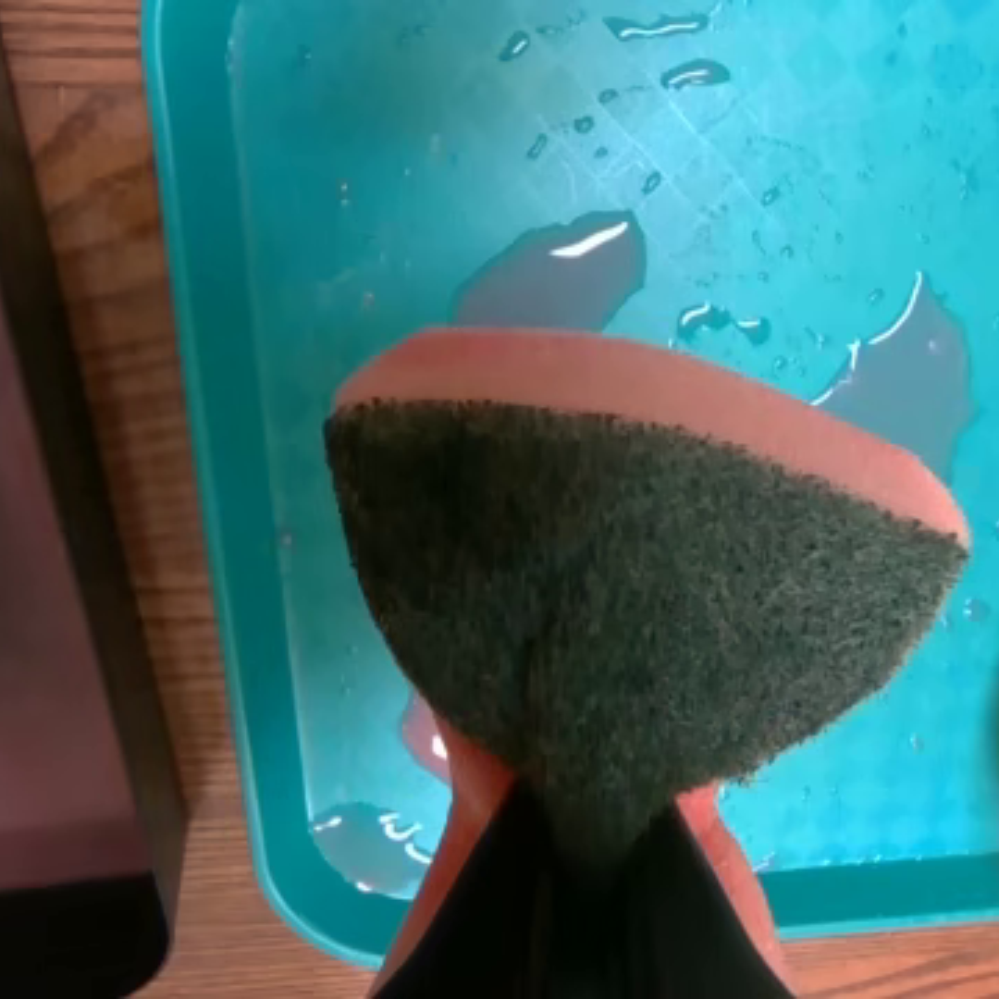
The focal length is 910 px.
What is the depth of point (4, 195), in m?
0.194
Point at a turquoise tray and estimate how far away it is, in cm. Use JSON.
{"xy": [831, 170], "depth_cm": 22.4}
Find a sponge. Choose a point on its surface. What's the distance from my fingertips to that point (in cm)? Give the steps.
Where the fingertips would meet: pixel (574, 821), depth ~ 9.5 cm
Sponge: pixel (656, 556), depth ~ 7.4 cm
Forward = object depth - fingertip depth = 7.4 - 9.5 = -2.1 cm
Right of the fingertips ~ 0.7 cm
Down from the fingertips ~ -2.9 cm
Total distance = sqrt(forward**2 + right**2 + down**2) = sqrt((-2.1)**2 + 0.7**2 + (-2.9)**2) = 3.6 cm
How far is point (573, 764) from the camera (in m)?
0.079
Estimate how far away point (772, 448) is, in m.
0.074
